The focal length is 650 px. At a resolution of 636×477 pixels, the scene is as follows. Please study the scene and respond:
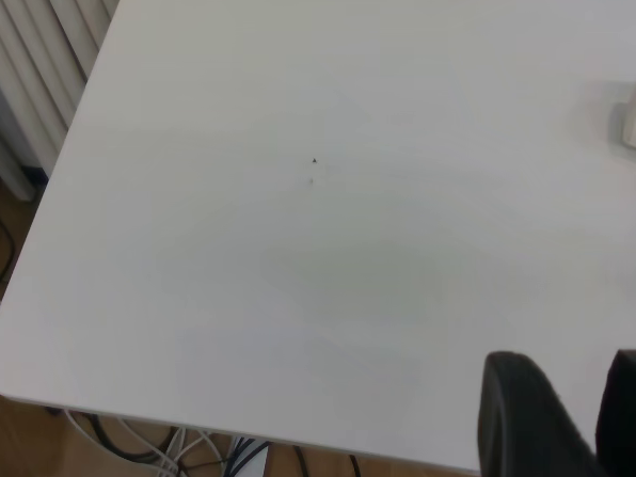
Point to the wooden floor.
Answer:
(83, 466)

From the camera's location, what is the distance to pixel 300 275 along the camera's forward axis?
1.717 feet

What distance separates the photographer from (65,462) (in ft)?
5.162

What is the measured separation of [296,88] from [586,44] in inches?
10.83

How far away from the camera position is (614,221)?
1.770 ft

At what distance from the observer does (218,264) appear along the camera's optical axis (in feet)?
1.737

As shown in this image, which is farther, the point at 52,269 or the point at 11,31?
the point at 11,31

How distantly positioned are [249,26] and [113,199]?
8.62 inches

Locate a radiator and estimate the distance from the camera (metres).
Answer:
(34, 50), 0.913 metres

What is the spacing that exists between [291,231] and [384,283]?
89 millimetres

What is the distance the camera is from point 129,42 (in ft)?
2.081

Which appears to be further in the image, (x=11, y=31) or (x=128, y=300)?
(x=11, y=31)

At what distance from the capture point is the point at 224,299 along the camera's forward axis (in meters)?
0.516

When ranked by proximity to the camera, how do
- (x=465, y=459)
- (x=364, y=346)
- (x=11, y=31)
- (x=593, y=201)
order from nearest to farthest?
(x=465, y=459)
(x=364, y=346)
(x=593, y=201)
(x=11, y=31)

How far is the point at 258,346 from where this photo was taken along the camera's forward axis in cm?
49.8

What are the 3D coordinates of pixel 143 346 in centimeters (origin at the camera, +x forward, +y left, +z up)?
(50.0, 13.3, -8.3)

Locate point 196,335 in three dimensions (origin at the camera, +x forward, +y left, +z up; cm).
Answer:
(50.3, 9.3, -7.5)

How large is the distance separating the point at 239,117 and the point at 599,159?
12.42 inches

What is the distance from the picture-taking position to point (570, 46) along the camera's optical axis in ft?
2.038
